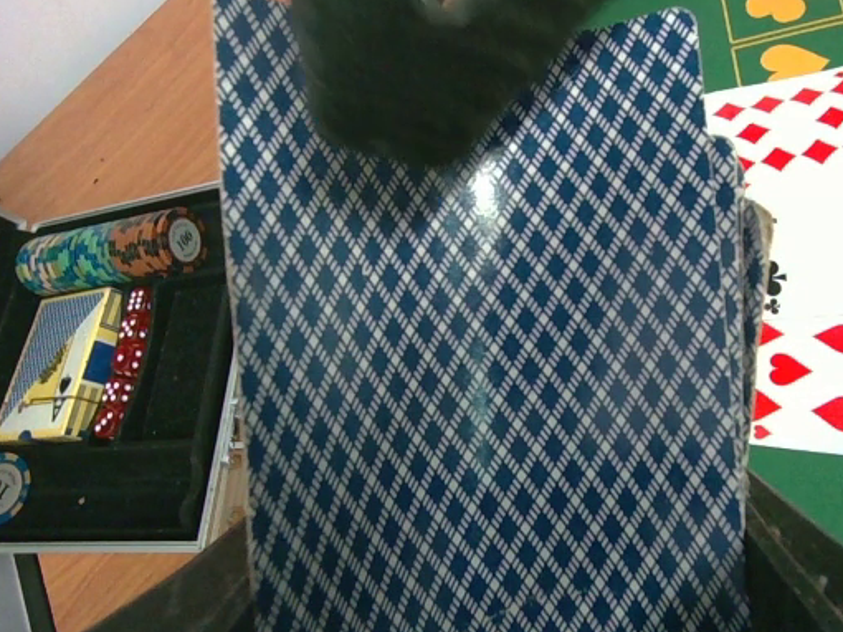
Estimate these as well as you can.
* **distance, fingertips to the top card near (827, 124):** 26.2 centimeters
